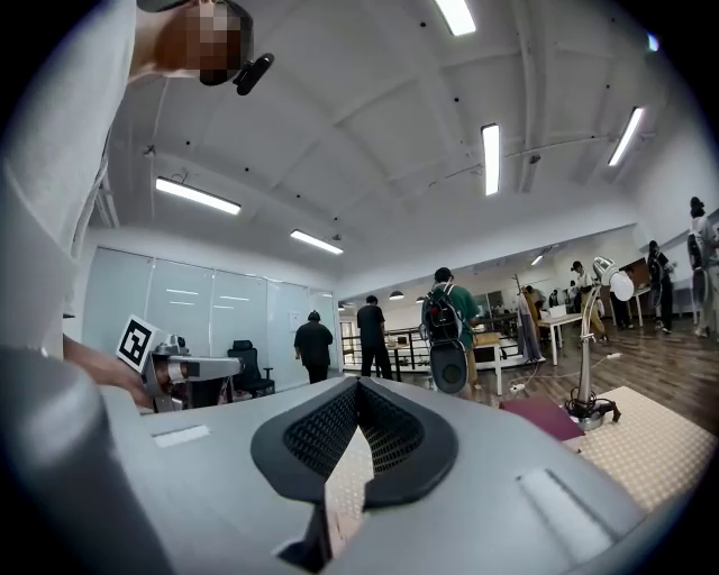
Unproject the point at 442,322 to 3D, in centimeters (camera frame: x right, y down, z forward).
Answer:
(69.8, 29.2, 135.0)

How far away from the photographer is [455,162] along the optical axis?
2.243 m

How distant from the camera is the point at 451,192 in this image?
2.946 metres

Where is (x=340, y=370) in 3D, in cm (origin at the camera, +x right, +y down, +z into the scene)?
(-53.4, 227.2, 445.1)

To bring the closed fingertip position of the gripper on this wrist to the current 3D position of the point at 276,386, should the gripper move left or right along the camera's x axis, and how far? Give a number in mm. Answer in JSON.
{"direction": "left", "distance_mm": 1595}

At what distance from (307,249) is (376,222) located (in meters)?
1.929

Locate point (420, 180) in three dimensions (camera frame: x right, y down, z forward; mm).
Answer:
(1129, -2025, 2754)

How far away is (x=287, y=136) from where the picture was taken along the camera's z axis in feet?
5.791

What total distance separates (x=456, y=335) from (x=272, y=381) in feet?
8.626

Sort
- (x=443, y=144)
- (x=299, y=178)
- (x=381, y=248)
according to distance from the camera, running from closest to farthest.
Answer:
(x=443, y=144), (x=299, y=178), (x=381, y=248)

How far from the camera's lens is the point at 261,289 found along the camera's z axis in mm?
3123

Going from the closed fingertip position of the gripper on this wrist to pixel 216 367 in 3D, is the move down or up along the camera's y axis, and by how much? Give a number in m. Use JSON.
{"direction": "down", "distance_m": 0.057}

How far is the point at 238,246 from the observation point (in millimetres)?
2924

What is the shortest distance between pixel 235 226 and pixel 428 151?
3.844 m

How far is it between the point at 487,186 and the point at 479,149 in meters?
0.839

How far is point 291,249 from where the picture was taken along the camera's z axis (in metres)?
3.971

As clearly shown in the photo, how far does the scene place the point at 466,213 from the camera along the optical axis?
3137mm

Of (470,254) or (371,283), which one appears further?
(371,283)

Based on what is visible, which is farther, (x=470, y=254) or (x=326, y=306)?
(x=326, y=306)

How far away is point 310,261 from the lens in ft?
14.447

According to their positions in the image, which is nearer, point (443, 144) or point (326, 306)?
point (443, 144)

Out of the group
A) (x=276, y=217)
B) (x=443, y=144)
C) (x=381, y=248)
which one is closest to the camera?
(x=443, y=144)

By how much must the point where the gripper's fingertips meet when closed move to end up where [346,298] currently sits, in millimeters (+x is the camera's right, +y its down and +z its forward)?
(-384, 223, 4757)

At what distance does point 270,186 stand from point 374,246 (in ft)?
9.418

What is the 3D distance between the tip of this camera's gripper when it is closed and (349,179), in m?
3.258

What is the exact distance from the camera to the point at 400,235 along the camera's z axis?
13.384 ft

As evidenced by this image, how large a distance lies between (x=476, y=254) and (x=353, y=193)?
2.723m
